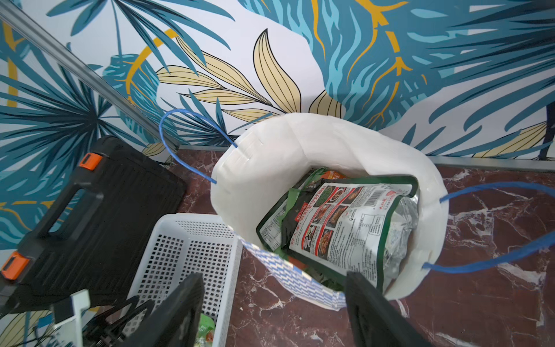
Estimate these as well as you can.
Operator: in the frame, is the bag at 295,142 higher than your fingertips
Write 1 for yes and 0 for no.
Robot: 1
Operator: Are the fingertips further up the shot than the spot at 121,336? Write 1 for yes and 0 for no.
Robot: 1
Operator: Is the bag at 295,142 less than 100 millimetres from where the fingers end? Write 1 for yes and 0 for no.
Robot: 0
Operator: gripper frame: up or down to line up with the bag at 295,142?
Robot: down
